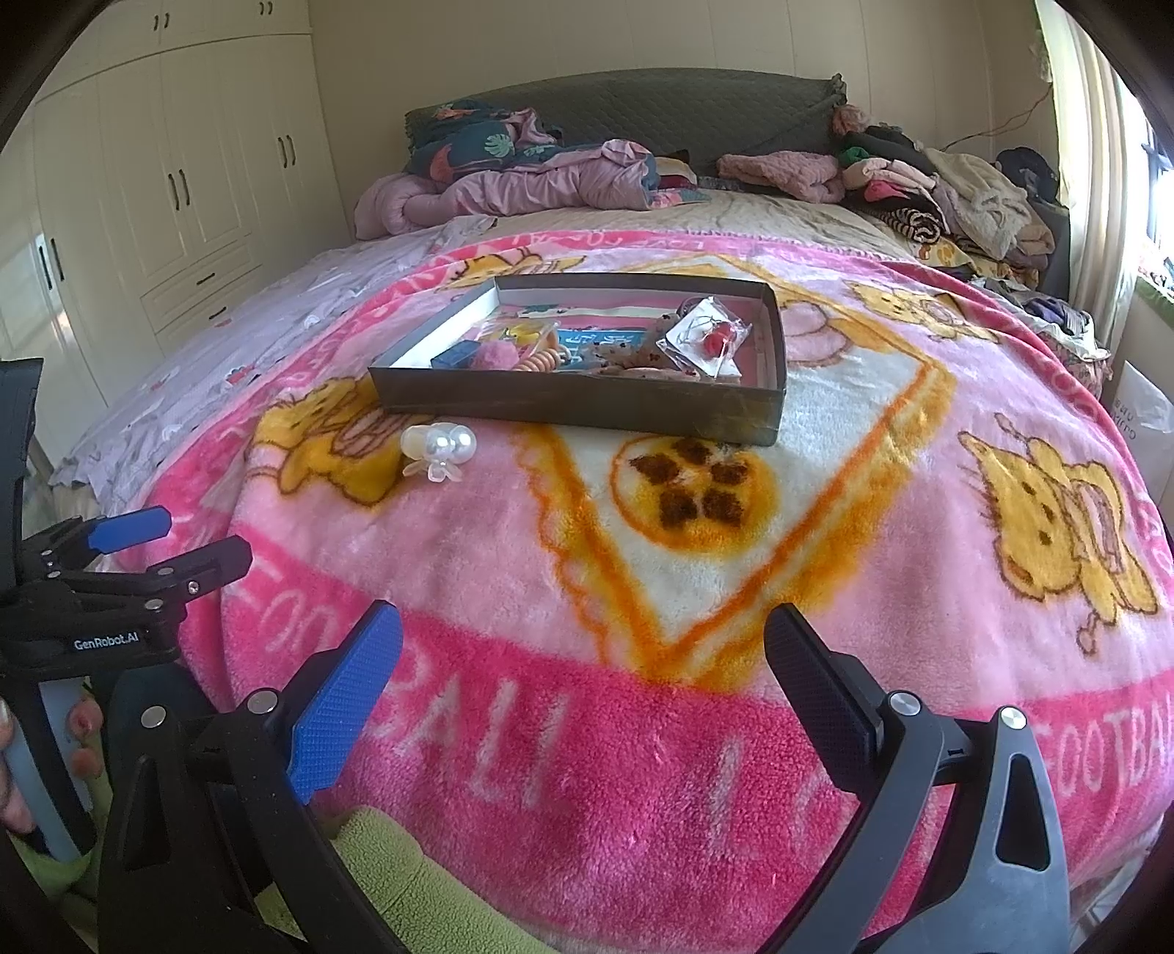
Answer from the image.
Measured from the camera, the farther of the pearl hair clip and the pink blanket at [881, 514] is the pearl hair clip.
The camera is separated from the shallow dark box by 28.1 cm.
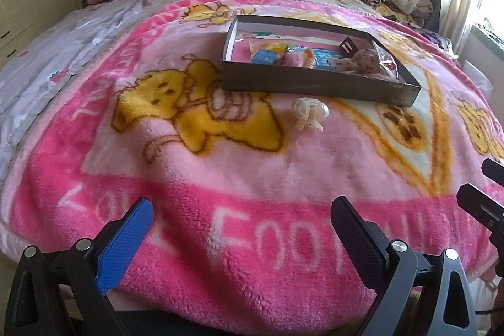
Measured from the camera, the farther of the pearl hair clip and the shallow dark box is the shallow dark box.
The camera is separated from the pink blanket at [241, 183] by 18.9 cm.
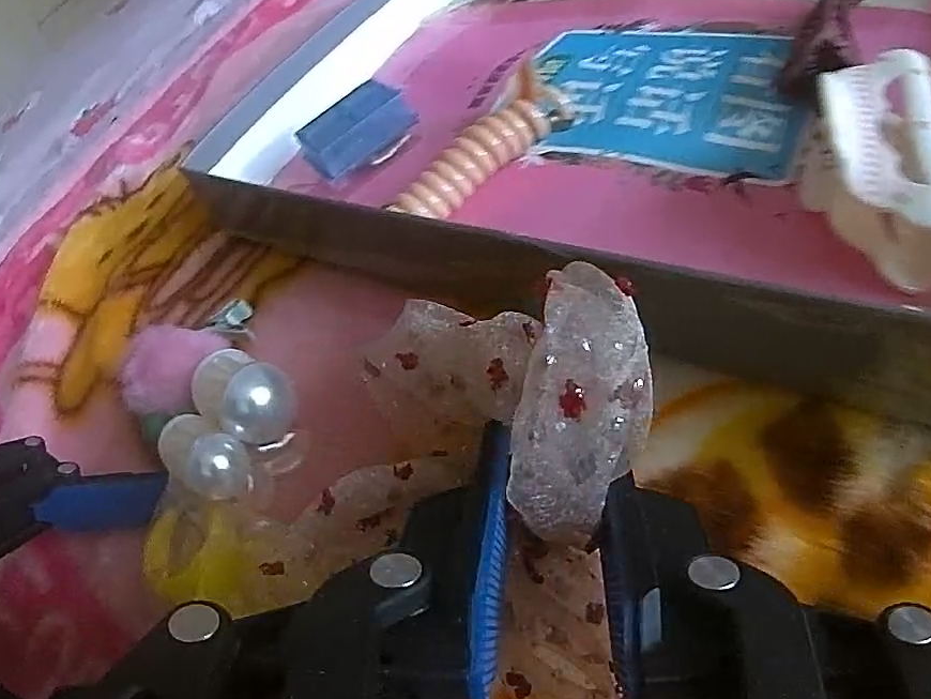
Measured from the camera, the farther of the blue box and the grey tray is the blue box.
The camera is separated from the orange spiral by 21.5 cm.
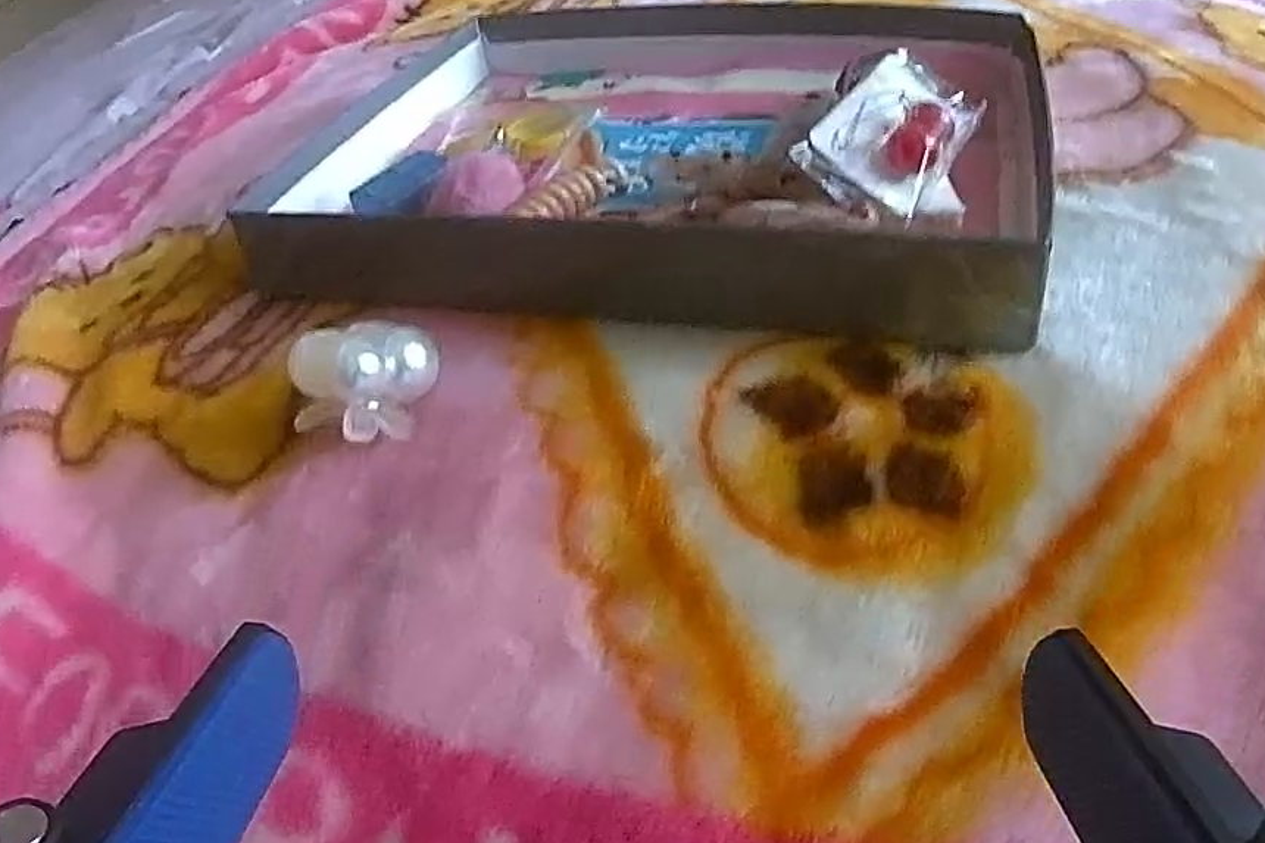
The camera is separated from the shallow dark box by 28.3 cm.
